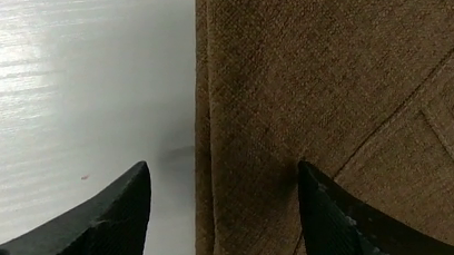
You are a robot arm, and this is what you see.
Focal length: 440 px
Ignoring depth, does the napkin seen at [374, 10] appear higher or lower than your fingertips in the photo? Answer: higher
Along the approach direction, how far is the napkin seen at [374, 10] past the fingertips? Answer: 4.0 cm
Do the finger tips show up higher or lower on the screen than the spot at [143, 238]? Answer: higher
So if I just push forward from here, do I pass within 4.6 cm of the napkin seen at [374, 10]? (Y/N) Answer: N
